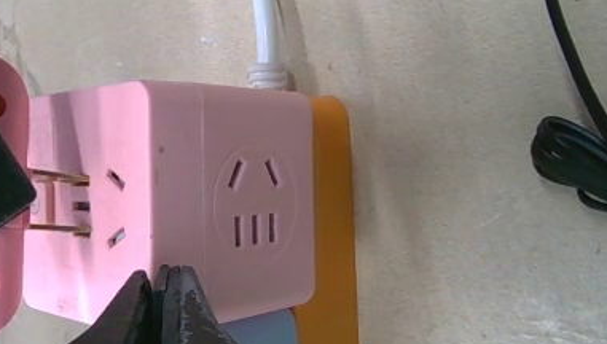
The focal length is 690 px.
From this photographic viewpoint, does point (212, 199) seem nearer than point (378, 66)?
Yes

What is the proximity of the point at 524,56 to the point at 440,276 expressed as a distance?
0.215 feet

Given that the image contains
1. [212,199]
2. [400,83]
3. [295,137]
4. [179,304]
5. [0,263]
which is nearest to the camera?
[179,304]

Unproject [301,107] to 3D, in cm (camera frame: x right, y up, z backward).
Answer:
(-0.1, 1.8, -18.8)

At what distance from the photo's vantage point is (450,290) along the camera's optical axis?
204 mm

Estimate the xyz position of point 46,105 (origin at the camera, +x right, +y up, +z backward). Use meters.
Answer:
(-0.069, 0.018, -0.175)

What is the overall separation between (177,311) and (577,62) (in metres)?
0.104

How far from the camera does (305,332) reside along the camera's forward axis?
0.199m

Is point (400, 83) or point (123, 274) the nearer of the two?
point (123, 274)

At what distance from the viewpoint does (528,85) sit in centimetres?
18.7

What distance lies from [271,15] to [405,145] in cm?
6.5

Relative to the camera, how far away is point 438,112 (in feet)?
0.666

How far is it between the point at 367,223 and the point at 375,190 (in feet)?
0.036

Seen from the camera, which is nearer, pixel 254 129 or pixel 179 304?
pixel 179 304

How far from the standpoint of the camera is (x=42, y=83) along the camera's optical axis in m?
0.348

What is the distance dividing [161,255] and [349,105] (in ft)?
0.304

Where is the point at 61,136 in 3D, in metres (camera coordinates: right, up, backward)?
(-0.063, 0.009, -0.171)

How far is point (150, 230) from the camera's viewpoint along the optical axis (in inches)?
5.92

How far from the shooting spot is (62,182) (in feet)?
0.544

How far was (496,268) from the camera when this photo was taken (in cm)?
19.5

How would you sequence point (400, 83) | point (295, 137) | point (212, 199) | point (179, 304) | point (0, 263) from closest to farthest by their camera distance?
point (179, 304) → point (0, 263) → point (212, 199) → point (295, 137) → point (400, 83)

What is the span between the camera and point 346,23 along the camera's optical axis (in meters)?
0.222

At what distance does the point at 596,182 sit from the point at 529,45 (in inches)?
1.68
